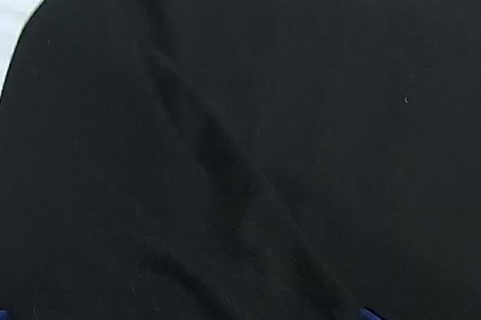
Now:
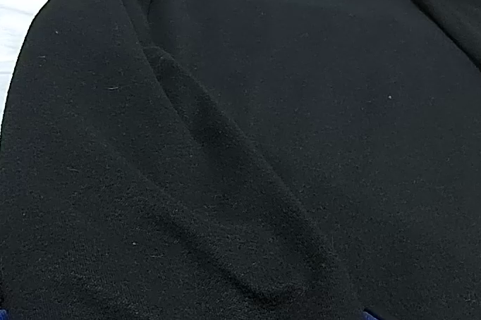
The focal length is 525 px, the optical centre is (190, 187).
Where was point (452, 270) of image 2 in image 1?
[475, 304]
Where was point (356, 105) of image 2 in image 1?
[370, 111]
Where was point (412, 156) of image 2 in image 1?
[432, 170]
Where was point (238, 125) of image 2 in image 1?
[243, 139]
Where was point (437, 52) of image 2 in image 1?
[455, 45]
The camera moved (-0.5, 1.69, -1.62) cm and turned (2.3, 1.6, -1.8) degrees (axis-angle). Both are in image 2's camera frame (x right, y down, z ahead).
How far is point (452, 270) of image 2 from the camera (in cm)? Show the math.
Match in image 1: (475, 304)
Lens distortion: too large to triangulate
Estimated depth ≈ 16.1 cm
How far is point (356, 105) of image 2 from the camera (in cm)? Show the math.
Match in image 1: (370, 111)
Lens distortion: too large to triangulate
Estimated depth ≈ 24.3 cm
